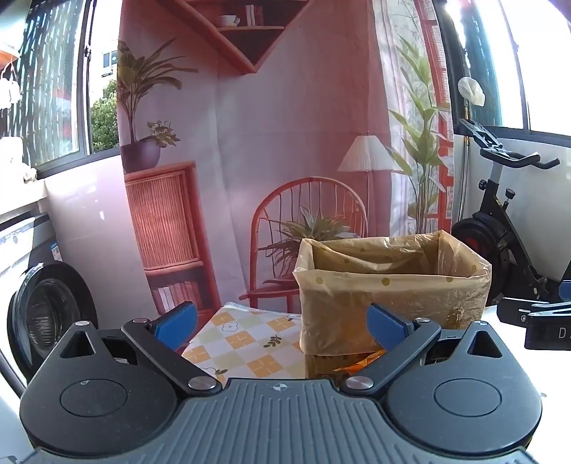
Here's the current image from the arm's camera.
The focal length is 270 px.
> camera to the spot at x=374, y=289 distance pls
32.3 centimetres
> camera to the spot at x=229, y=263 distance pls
77.8 centimetres
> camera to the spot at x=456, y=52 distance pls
115.8 centimetres
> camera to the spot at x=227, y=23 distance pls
55.5 centimetres
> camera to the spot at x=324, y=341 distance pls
36.3 centimetres
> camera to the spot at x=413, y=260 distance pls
48.6 centimetres
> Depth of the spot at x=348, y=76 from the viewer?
69.1 centimetres
